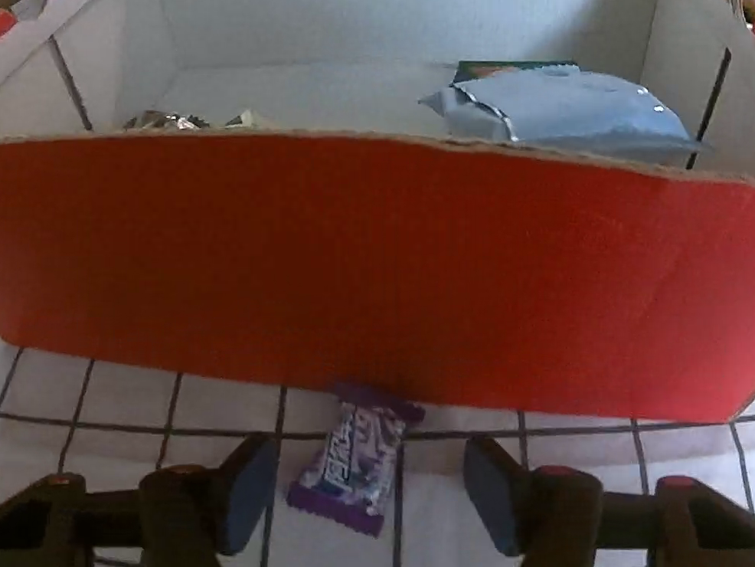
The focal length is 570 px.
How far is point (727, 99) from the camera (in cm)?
16.4
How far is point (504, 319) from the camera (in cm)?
12.9
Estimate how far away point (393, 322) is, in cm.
13.7
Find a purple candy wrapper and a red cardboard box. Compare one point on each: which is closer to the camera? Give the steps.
Purple candy wrapper: pixel (348, 480), depth ≈ 15.8 cm
Red cardboard box: pixel (361, 244), depth ≈ 11.3 cm
Compare the depths: 11.3 < 15.8
Closer to the camera: red cardboard box
